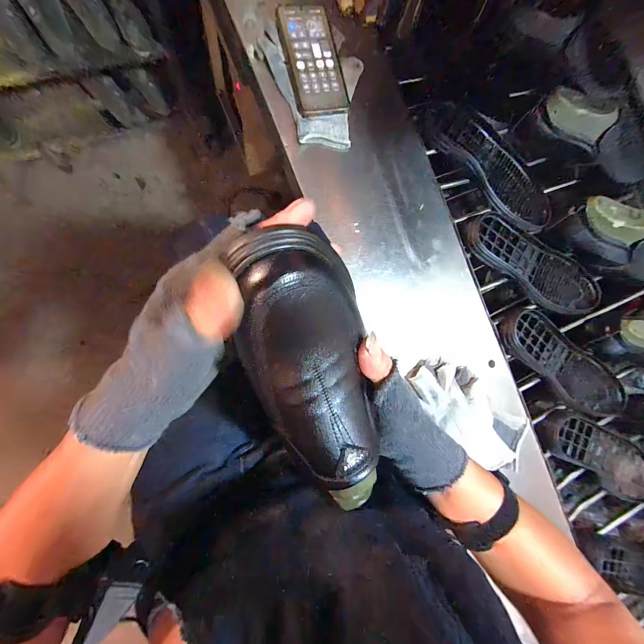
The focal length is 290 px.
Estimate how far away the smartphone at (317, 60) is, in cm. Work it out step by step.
Edges: (296, 5), (324, 115)
Real size across the line of sight ≈ 16.7 cm
Size in pixels = √((324 - 296)² + (115 - 5)²) = 114 px
Depth = focal length · real size / size in pixels = 290 · 16.7 / 114 = 42.5 cm
